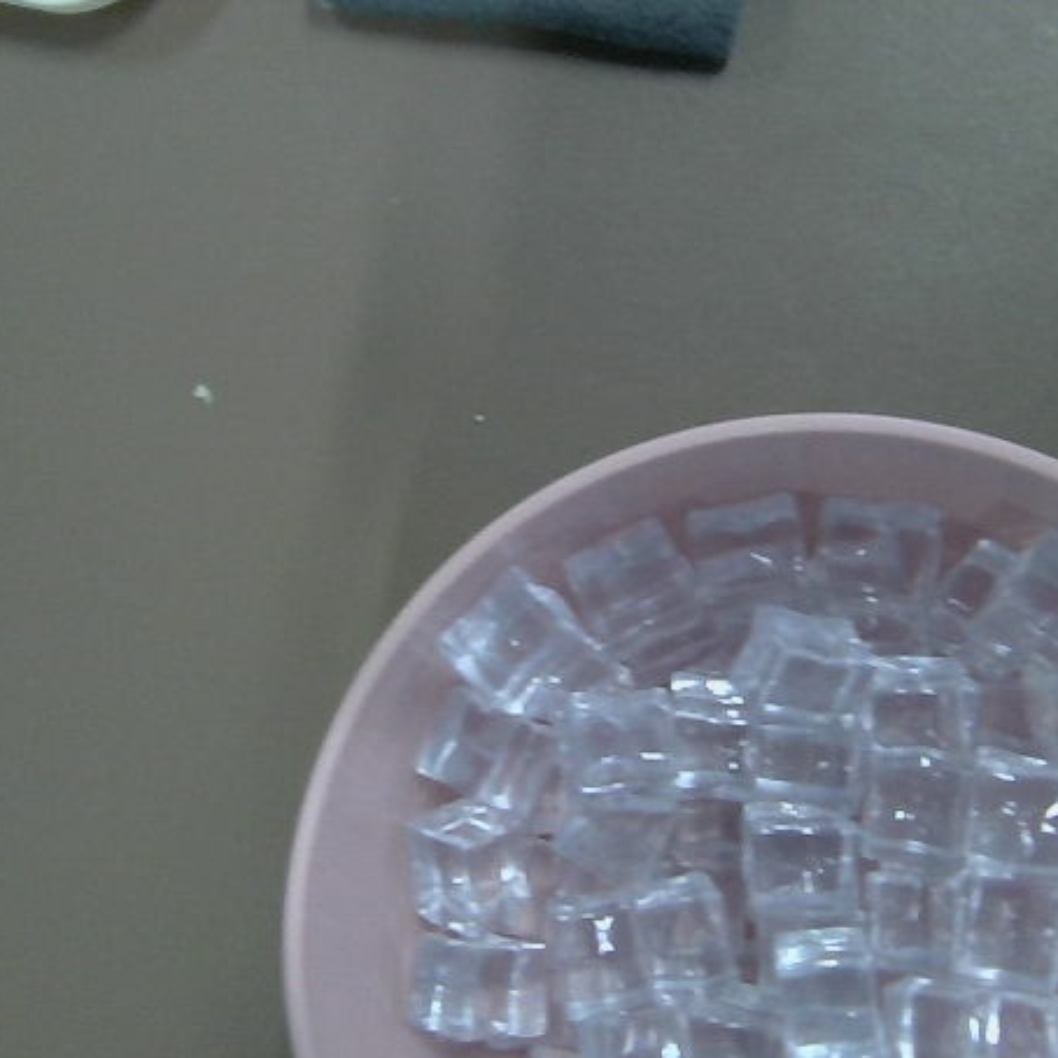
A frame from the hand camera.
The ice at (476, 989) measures 3.1 cm across.
